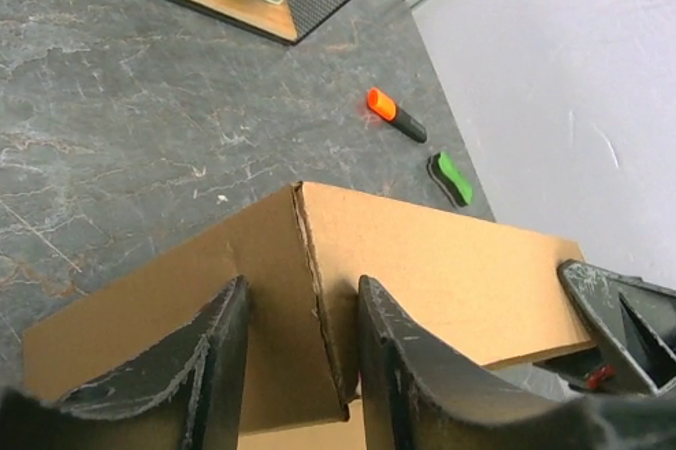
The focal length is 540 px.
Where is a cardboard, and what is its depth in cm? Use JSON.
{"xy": [479, 282], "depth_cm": 21.3}
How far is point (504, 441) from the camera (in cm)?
4.3
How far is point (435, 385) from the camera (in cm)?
7.7
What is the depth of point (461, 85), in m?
0.824
